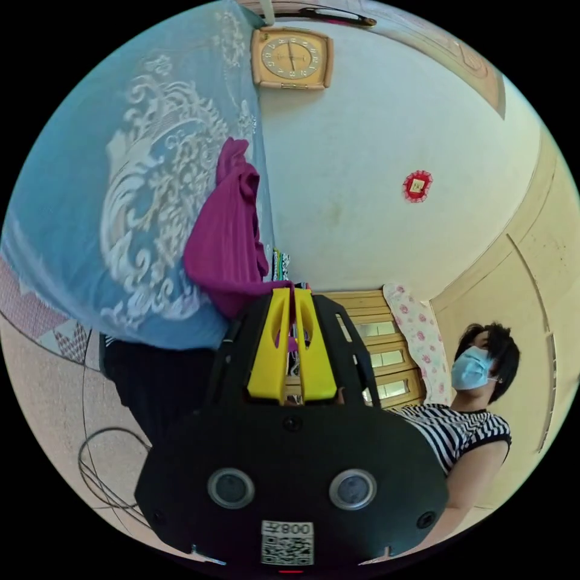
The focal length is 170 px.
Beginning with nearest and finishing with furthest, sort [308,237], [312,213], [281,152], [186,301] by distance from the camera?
[186,301] < [281,152] < [312,213] < [308,237]

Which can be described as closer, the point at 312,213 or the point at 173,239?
the point at 173,239

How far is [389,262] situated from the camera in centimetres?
183.2

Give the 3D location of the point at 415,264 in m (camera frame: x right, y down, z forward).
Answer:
(1.611, -0.405, 1.835)

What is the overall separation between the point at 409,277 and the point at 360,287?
75.9 centimetres

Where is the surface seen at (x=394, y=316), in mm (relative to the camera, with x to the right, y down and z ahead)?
(1410, 293, 2080)

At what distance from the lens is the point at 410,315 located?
6.763ft

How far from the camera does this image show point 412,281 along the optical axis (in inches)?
86.73

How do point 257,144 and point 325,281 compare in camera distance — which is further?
point 325,281

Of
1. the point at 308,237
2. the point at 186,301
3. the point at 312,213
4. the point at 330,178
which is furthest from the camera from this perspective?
the point at 308,237

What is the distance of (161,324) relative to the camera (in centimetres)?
18.9

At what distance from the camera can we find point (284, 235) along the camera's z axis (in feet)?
4.780

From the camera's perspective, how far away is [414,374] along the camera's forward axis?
5.828 feet

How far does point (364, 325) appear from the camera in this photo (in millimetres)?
2124

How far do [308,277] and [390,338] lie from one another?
1.383 m

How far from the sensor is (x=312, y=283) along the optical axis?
2.201 m

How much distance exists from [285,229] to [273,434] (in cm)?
148.9

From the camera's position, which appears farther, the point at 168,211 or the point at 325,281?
the point at 325,281

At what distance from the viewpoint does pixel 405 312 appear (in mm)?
2086

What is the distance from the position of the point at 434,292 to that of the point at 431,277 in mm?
769

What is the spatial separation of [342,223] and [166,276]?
145.1cm

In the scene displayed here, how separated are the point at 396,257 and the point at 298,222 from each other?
1.261 meters

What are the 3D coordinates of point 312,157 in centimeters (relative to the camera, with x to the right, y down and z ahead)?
(12.8, -87.6, 86.2)
